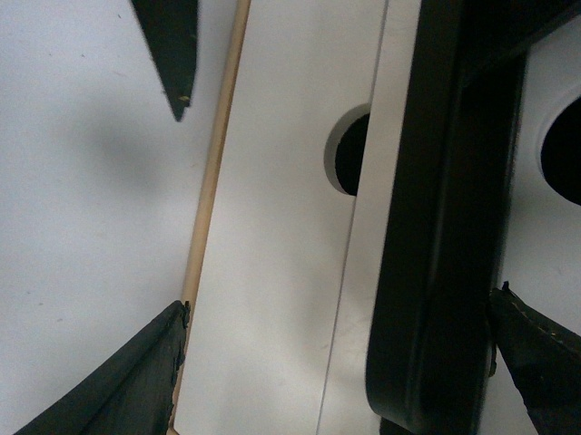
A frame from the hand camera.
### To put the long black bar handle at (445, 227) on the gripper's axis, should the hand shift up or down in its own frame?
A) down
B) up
B)

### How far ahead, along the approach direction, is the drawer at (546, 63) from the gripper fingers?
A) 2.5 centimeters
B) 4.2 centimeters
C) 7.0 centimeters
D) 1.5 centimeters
B)

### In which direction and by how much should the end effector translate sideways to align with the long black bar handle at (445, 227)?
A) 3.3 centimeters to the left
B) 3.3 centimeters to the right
B)

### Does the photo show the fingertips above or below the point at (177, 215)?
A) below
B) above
A)

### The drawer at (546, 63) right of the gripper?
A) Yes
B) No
A)

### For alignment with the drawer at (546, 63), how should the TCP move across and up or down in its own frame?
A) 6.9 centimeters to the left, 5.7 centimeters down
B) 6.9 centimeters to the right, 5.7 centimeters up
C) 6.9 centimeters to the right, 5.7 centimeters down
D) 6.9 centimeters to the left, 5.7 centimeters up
B)

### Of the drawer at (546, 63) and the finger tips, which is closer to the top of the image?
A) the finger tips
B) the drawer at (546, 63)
B)

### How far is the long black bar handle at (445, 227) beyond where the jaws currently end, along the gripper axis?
0.7 centimeters

